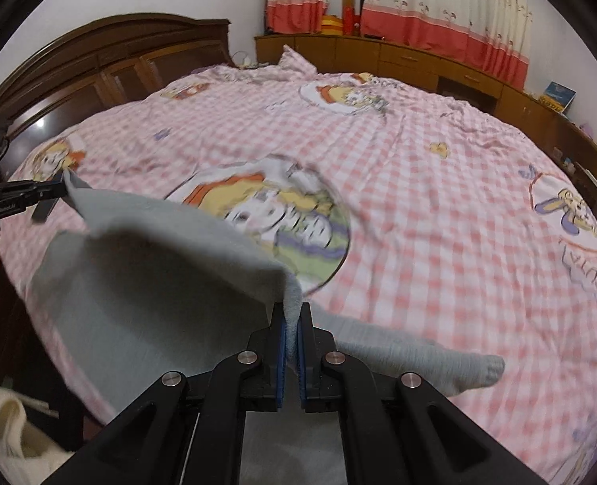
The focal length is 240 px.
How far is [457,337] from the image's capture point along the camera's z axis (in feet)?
0.68

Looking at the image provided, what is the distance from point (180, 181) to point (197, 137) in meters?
0.16

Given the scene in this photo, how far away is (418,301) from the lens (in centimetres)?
24.6

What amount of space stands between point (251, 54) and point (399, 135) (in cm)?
210.4

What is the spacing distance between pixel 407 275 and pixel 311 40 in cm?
227.1

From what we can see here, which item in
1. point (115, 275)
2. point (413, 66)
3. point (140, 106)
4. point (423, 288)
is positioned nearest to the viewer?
point (115, 275)

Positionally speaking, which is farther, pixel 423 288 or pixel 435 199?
pixel 435 199

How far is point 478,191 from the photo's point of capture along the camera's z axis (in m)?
0.37

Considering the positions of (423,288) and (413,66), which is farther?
(413,66)

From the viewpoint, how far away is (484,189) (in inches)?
14.93

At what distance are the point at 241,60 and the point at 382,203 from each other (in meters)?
1.82

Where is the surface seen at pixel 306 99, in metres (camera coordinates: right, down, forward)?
(0.026, -0.429, 0.644)

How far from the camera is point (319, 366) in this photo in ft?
0.24

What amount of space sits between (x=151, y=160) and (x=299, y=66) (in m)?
0.83

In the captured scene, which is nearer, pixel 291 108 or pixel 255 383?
pixel 255 383

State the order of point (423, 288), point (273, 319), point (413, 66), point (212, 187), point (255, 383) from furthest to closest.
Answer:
point (413, 66), point (212, 187), point (423, 288), point (273, 319), point (255, 383)

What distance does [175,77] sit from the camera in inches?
40.86

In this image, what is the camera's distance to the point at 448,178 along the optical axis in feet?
1.28

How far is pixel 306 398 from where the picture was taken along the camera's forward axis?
61 mm

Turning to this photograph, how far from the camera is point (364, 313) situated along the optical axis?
0.25 metres

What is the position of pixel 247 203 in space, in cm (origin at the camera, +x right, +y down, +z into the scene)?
(-7.4, -5.6, 34.3)

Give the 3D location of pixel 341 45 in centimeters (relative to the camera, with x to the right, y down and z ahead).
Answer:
(38.2, -169.4, 157.2)

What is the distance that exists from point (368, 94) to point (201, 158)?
0.57m
